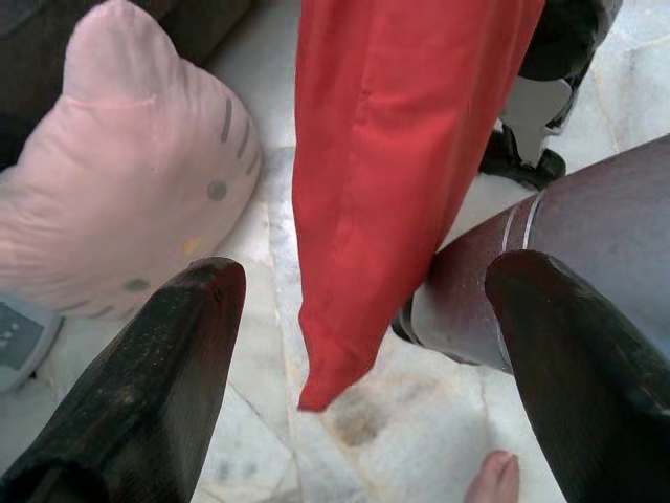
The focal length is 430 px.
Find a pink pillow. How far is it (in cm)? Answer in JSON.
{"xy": [133, 177], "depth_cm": 49.7}
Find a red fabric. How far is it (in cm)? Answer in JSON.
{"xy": [405, 81], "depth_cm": 14.1}
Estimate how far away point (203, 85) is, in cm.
56.7
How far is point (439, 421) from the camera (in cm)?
61.7
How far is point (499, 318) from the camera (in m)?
0.10
